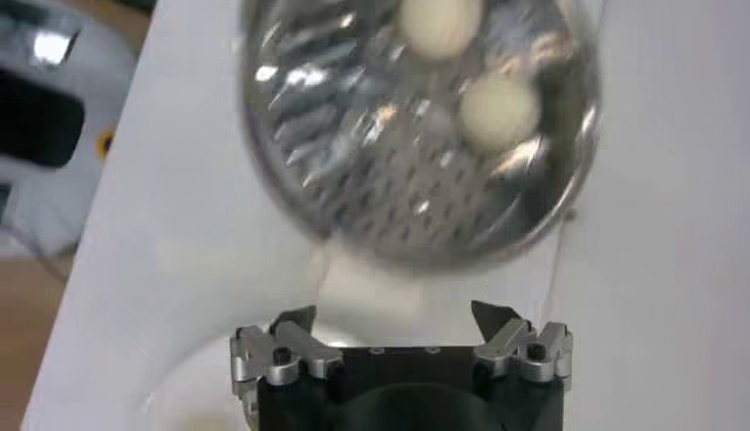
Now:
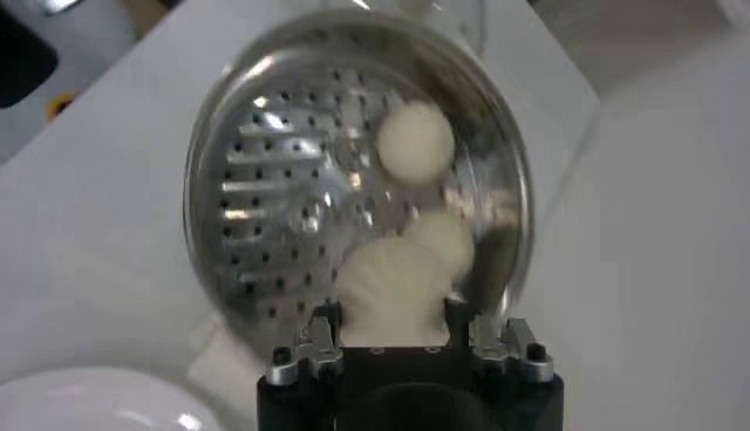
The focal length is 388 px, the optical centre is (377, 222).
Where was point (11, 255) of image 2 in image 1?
[136, 266]
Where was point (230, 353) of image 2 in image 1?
[348, 267]
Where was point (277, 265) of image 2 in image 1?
[354, 185]
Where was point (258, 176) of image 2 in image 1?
[304, 110]
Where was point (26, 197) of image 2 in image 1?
[123, 214]
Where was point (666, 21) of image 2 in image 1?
out of view
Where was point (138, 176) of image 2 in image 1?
[199, 162]
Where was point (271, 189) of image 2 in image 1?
[321, 117]
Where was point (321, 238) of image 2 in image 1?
[384, 146]
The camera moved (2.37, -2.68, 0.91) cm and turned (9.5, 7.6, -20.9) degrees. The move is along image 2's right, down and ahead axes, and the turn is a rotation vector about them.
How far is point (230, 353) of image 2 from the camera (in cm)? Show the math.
Match in image 1: (348, 267)
Lens distortion: small
With the camera's turn undone = (348, 267) rotated by (-9.5, -7.6, 20.9) degrees = (268, 311)
Disparity in y = 311 − 353 = -42 px
Pixels from centre = 311 − 222 = 89 px
Depth = (focal length × move down − pixels from centre × move ahead) / disparity = (388 × (-2.68) − 89 × 0.91) / (-42) = (-1039.84 − 80.99) / (-42) = -1120.83 / (-42) = 26.7 cm
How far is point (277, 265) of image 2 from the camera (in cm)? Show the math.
Match in image 1: (354, 185)
Lens distortion: small
With the camera's turn undone = (354, 185) rotated by (-9.5, -7.6, 20.9) degrees = (306, 233)
Disparity in y = 233 − 265 = -32 px
Pixels from centre = 233 − 222 = 11 px
Depth = (focal length × move down − pixels from centre × move ahead) / disparity = (388 × (-2.68) − 11 × 0.91) / (-32) = (-1039.84 − 10.01) / (-32) = -1049.85 / (-32) = 32.8 cm
